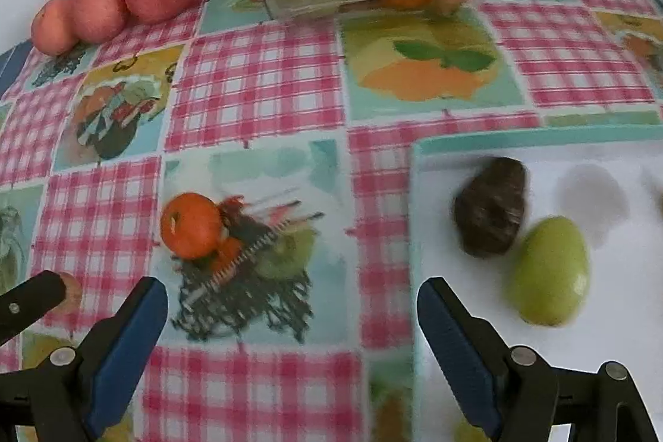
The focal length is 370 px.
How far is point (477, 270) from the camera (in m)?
0.160
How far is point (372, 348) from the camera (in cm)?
16.1
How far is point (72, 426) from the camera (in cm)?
4.9
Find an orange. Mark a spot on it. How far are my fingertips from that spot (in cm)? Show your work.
Where the fingertips would meet: at (292, 284), depth ≈ 12.9 cm
Orange: at (190, 222), depth ≈ 18.4 cm
Ahead = object depth - fingertip depth = 18.4 - 12.9 = 5.5 cm
Right of the fingertips ≈ -5.3 cm
Down from the fingertips ≈ -1.7 cm
Total distance = √(ahead² + right² + down²) = √(5.5² + (-5.3)² + (-1.7)²) = 7.8 cm
